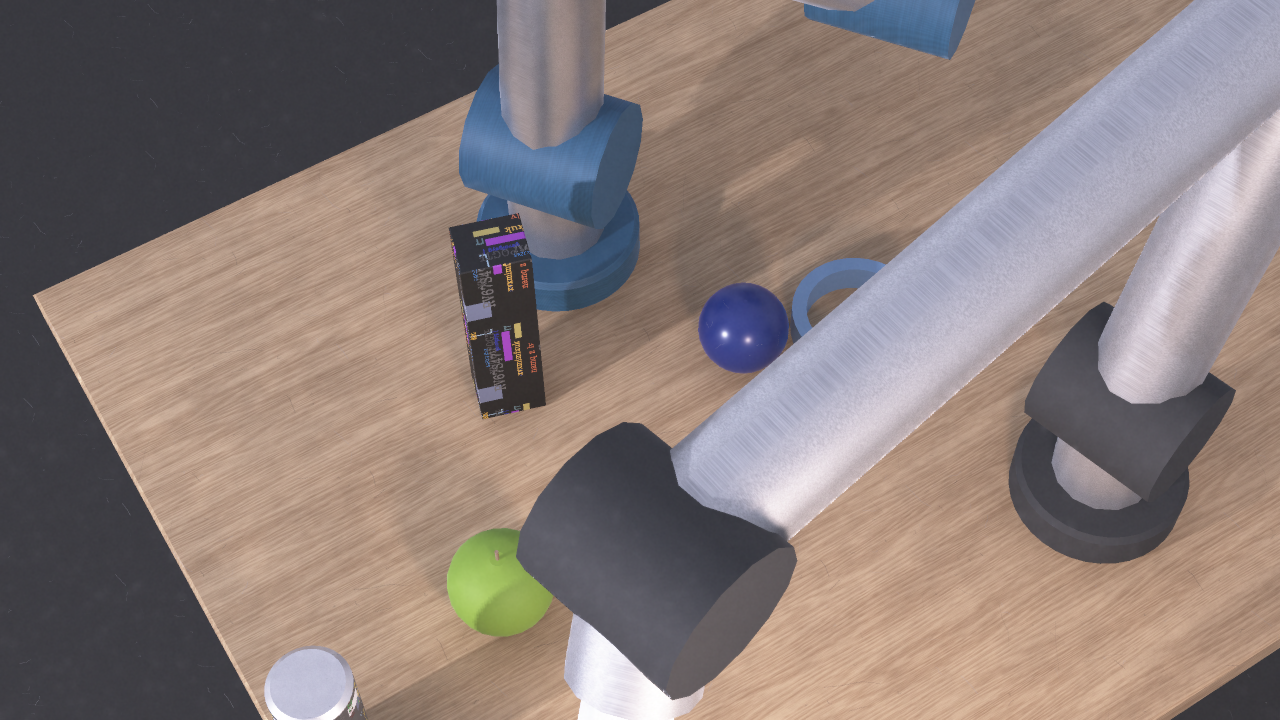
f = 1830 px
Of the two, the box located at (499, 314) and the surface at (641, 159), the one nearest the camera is the box located at (499, 314).
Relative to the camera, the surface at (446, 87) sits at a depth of 2.72 m.
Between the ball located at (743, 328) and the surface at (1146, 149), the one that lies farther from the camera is the ball located at (743, 328).
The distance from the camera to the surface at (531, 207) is 1.32 m.
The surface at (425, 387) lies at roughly 1.36 m from the camera.
